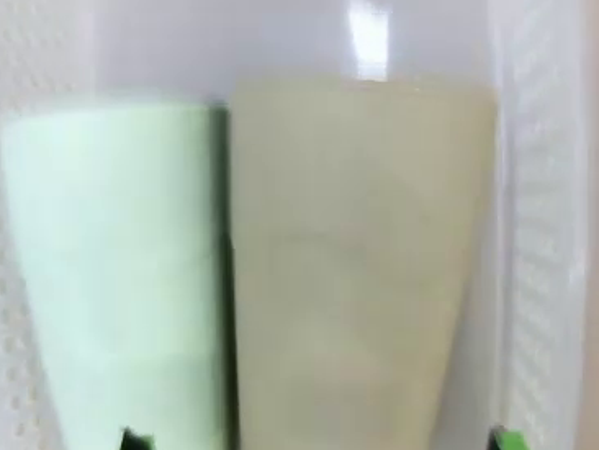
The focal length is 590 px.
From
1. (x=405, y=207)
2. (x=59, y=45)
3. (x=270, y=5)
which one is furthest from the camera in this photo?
(x=59, y=45)

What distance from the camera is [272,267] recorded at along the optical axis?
0.560 feet

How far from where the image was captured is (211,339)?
0.20 meters

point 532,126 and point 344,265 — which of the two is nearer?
point 344,265

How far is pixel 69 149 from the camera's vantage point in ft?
0.55

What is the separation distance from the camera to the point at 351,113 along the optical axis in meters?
0.15

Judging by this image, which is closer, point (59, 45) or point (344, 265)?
point (344, 265)

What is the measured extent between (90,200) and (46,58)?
0.636ft

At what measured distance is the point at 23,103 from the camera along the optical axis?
0.32 metres

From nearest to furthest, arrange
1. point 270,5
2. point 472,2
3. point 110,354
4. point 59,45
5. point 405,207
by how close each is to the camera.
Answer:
point 405,207
point 110,354
point 472,2
point 270,5
point 59,45

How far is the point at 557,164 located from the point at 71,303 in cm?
20.7

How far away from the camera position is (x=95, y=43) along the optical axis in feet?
1.02

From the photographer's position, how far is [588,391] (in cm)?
23.2

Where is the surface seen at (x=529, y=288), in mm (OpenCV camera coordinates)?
(100, 27, 244)

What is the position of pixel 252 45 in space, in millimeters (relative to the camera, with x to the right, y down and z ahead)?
(-24, -90, 288)

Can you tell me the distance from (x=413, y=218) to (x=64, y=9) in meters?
0.27

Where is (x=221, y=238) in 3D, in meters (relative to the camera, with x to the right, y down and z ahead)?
(-0.026, 0.004, 0.197)

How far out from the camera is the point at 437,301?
173 millimetres

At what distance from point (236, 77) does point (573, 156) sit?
6.46 inches

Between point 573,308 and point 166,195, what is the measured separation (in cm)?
17.7

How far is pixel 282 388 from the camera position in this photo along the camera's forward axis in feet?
0.58

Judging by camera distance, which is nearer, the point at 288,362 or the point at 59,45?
the point at 288,362

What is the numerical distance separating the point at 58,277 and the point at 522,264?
18.7 centimetres
